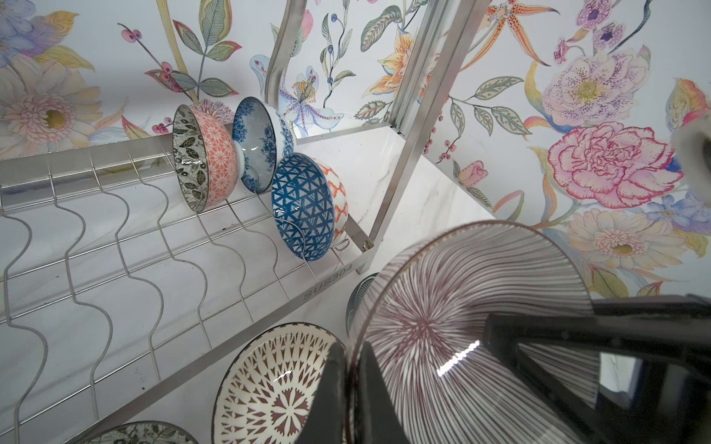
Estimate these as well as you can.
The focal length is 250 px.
Which is closer to where the photo was taken from, pixel (497, 43) or the triangle-patterned bowl at (277, 387)? Reply in plain English. It looks like the triangle-patterned bowl at (277, 387) is nearer.
If you stretched a string from pixel (430, 212) straight to the triangle-patterned bowl at (277, 387), how long would it be, in centimeters? Reply in plain English. That's roughly 35.9 cm.
Depth order question: does pixel (229, 80) come after pixel (453, 70) going away from the camera? Return a boolean. true
How far do you reckon pixel (453, 70) is from the blue-triangle bowl at (304, 207), in centimeters? Reply in plain English. About 18.9 cm apart.
Now determine: pixel (368, 138) or the blue-triangle bowl at (304, 207), which is farther from the camera? Reply in plain English. Pixel (368, 138) is farther.
What's the range from the camera to pixel (159, 196), in centimeters? Reply in plain English. Its depth is about 31.5 cm.
Depth check: which is nearer the camera, pixel (77, 385) or pixel (430, 212)? Reply in plain English. Closer: pixel (77, 385)
